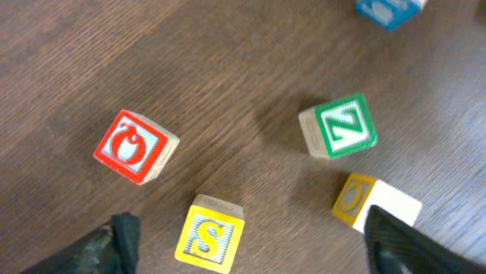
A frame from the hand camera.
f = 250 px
**If you stood opposite the camera facing the lens, which side is the cube at (336, 124) on, right or left?**
left

**If the camera had to face the yellow corner block at (360, 183) squarely, which way would it rotate, right or left?**
right

